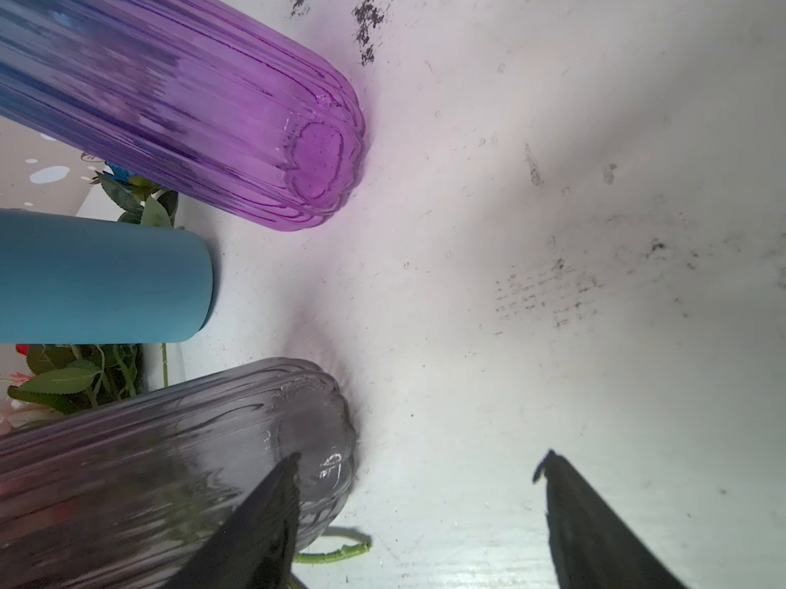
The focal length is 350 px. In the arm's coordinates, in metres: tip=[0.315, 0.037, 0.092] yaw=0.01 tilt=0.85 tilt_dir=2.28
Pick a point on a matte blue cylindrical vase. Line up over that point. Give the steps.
Matte blue cylindrical vase: at (36, 277)
Where the gripper would land: (521, 415)
Error right in the picture ≈ -0.276 m
Error up in the picture ≈ 0.069 m
Picture right, in the arm's axes = (cos(yaw), sin(yaw)) = (cos(0.01), sin(0.01)) = (1.000, 0.010)
Picture up, in the arm's axes = (-sin(yaw), cos(yaw)) = (-0.010, 1.000)
Move = error right × picture right + error up × picture up = -0.276 × (1.000, 0.010) + 0.069 × (-0.010, 1.000) = (-0.277, 0.066) m
New position = tip + move = (0.315, 0.037) + (-0.277, 0.066) = (0.038, 0.103) m
Length of the move = √((-0.277)² + 0.066²) = 0.285 m
Lined up before moving (within 0.02 m)? 0.285 ≥ 0.02, so no
